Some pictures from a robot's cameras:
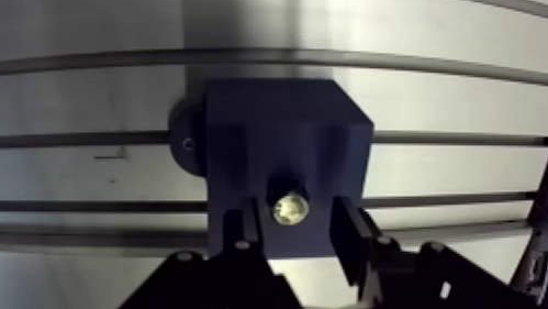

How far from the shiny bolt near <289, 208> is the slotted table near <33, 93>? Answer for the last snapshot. Approximately 167 millimetres
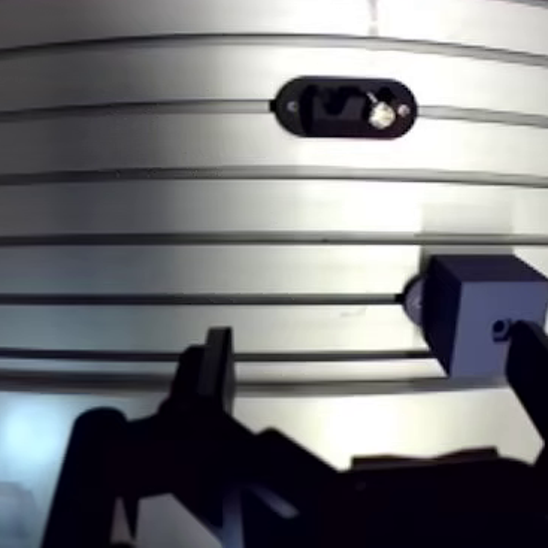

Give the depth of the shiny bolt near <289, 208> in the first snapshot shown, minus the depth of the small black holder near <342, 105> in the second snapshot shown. -212 millimetres
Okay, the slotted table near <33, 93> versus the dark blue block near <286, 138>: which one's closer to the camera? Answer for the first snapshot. The dark blue block
